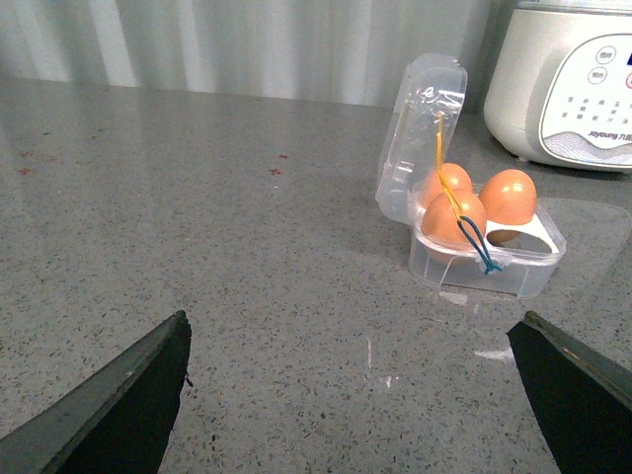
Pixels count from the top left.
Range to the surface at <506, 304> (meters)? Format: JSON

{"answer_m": 0.265}

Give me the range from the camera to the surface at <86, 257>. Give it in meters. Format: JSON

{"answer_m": 0.283}

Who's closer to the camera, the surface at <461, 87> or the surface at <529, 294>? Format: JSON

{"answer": "surface at <461, 87>"}

